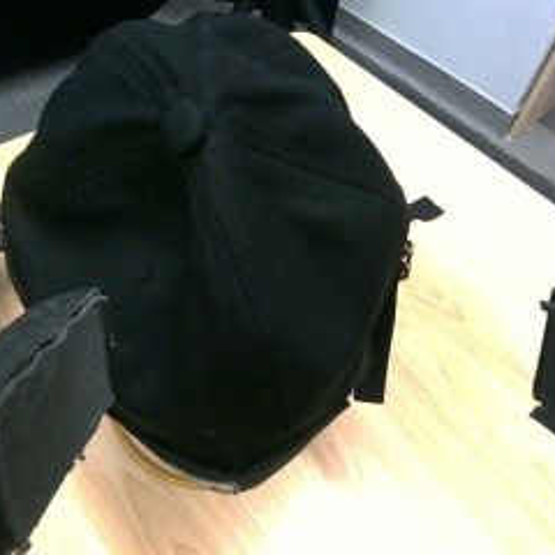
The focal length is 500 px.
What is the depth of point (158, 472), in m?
0.329
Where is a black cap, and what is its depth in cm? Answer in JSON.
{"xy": [202, 193], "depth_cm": 15.5}
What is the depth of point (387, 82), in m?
1.679
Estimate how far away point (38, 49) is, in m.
1.421
